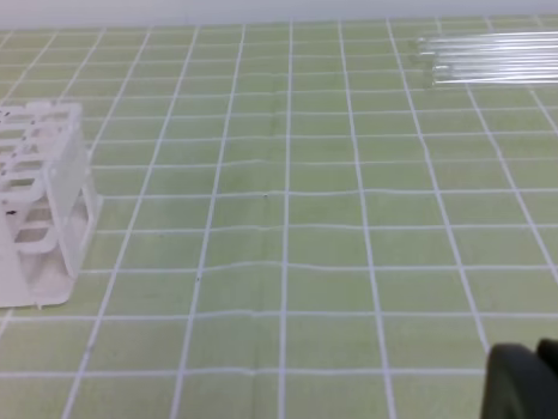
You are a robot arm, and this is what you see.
**Tell me which of point (447, 362) and point (344, 267) sits nearer to the lens.**
point (447, 362)

**Tell me the distance between the camera and point (477, 82).**
0.605m

**Is it the case that point (83, 72) is closer to the camera than point (86, 384)? Reply YES or NO.**
NO

**From the camera, how far is point (474, 78)?**
0.610m

